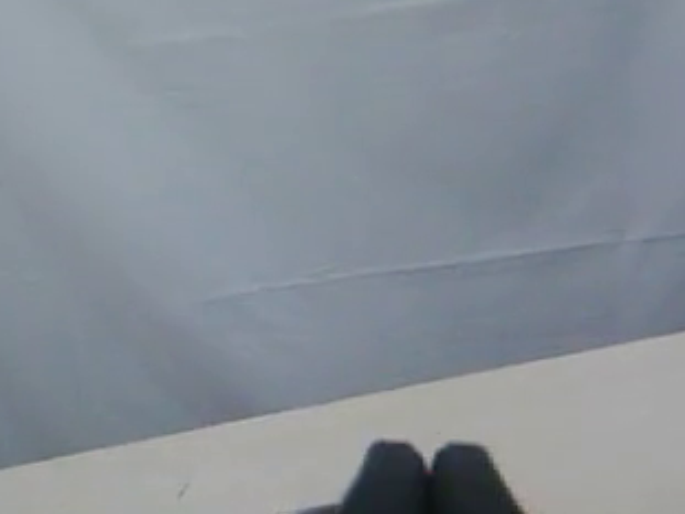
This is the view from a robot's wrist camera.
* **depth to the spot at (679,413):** 65.1 centimeters
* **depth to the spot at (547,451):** 66.3 centimeters
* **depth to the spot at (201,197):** 115.7 centimeters
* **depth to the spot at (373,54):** 107.4 centimeters
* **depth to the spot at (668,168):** 107.9 centimeters
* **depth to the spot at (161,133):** 113.0 centimeters
